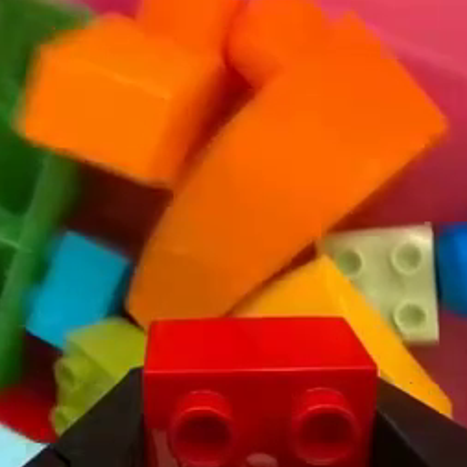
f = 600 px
Which direction, left or right from the camera's perspective, does the light blue block at <78, 296> travel if someone pushes it directly toward the yellow rounded block at <311, 292>? Right
If the red block at <259, 384> shifted slightly left in the frame, would the horizontal distance between the red block at <259, 384> and the light blue block at <78, 296> shrink? Yes
Assuming they are the same real size, which would fill more of this camera's frame, the yellow rounded block at <311, 292> or the red block at <259, 384>? The red block
To get the light blue block at <78, 296> sharp after focusing on the red block at <259, 384>, would the focus have to move farther out? Yes
If an object at the centre and the yellow rounded block at <311, 292> were listed from left to right, would the yellow rounded block at <311, 292> be listed after or before the centre object? After
